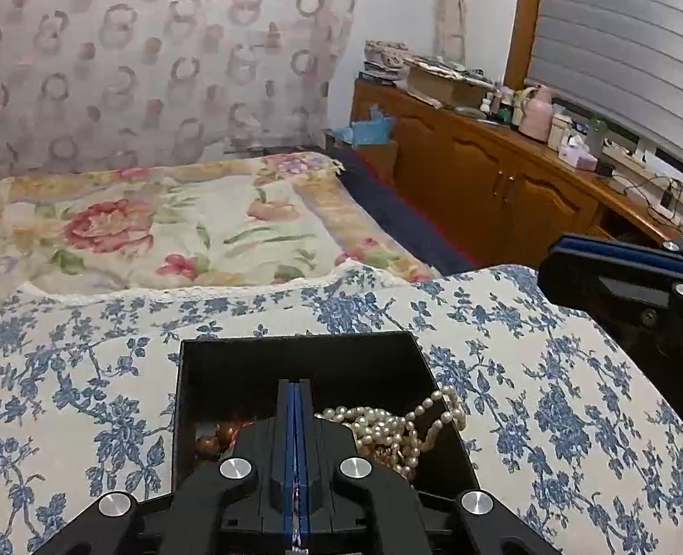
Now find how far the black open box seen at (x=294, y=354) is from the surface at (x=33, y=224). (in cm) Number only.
100.6

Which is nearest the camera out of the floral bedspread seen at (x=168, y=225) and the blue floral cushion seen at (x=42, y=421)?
blue floral cushion

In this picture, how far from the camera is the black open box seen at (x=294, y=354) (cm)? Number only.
20.4

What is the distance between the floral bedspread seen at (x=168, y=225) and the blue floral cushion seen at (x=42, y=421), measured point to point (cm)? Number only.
80.4

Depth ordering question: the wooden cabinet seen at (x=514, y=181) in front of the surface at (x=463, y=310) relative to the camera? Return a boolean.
False

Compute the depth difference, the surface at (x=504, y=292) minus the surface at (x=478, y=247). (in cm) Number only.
-119.3

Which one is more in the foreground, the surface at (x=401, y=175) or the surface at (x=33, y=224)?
surface at (x=33, y=224)

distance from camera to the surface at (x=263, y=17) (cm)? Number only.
159.6

